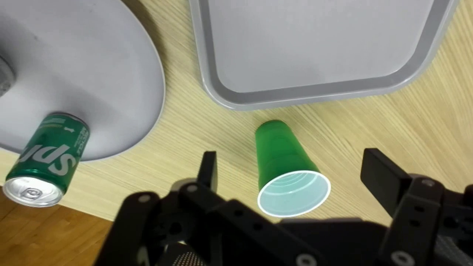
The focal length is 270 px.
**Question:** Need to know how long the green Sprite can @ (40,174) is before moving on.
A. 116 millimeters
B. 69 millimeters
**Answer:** A

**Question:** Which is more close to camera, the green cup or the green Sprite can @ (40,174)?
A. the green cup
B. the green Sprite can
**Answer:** B

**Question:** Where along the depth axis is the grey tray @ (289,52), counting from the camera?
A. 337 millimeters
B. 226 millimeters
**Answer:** A

